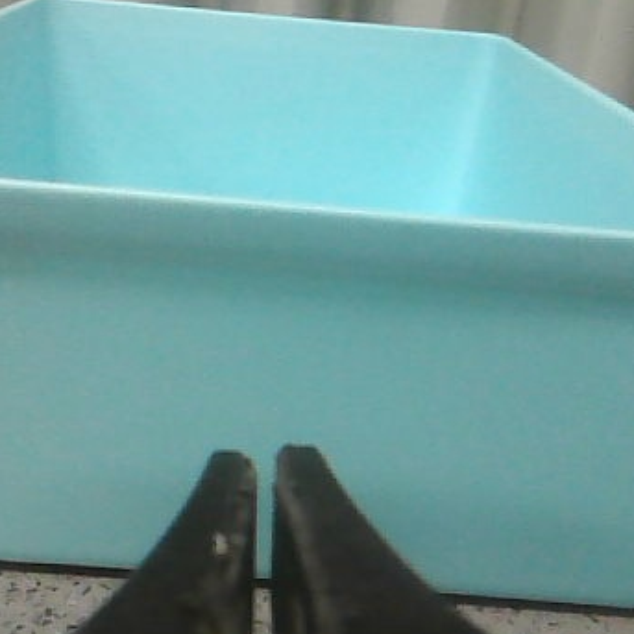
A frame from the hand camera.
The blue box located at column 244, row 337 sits 8 cm from the gripper's fingertips.
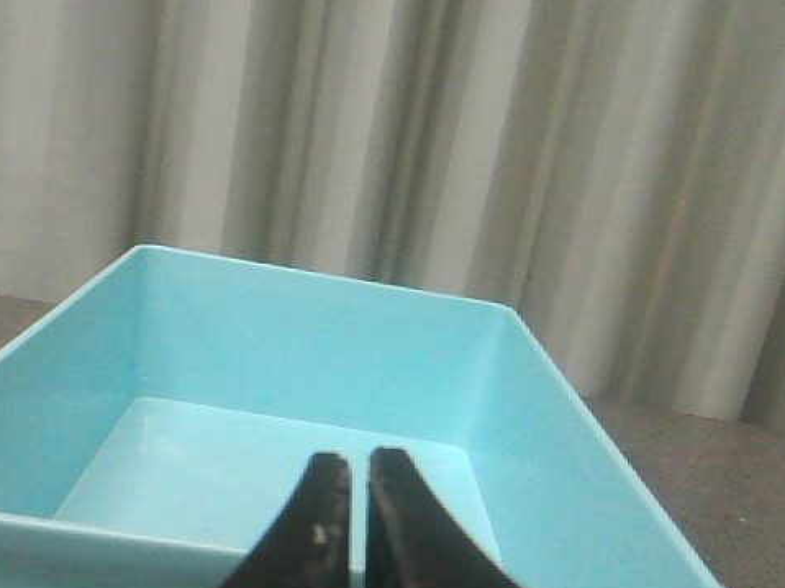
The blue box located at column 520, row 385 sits 33 cm from the gripper's fingertips.
